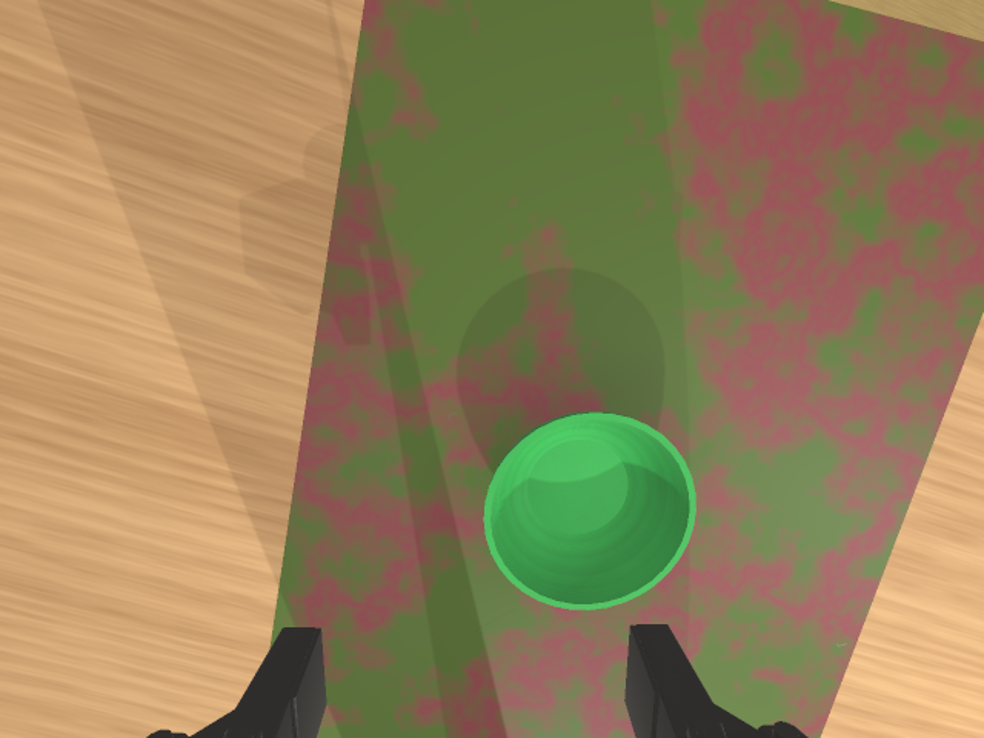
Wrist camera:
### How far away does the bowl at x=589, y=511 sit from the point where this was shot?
around 0.303 m

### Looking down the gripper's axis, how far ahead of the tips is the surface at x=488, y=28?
around 0.149 m

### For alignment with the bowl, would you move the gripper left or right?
right

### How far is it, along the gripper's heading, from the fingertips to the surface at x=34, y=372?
around 0.139 m

